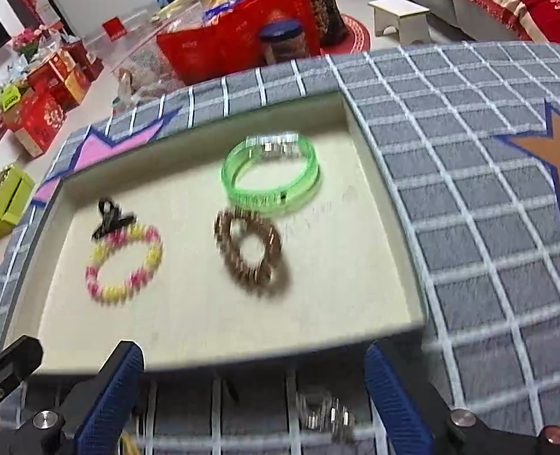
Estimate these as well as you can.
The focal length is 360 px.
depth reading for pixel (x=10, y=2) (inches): 79.5
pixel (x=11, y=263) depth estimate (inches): 12.3
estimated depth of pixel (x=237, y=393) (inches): 7.1
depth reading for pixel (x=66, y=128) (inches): 77.1
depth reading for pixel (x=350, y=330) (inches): 7.4
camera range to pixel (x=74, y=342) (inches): 8.9
